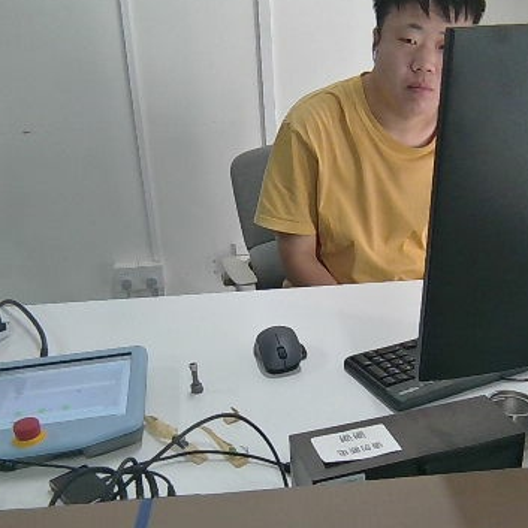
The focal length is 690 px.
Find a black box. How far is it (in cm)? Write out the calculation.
Position in the image: (465, 436)
Endpoints: (291, 449), (522, 429)
Apparent size = sqrt((522 - 291)^2 + (449 - 429)^2) = 232 px
Real size ≈ 23.5 cm
Depth = focal length * real size / apparent size = 690 * 23.5 / 232 = 69.9 cm
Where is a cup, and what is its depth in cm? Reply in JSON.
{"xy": [518, 406], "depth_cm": 79.8}
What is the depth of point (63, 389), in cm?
88.4
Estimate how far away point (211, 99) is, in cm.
232.7
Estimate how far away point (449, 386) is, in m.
0.890
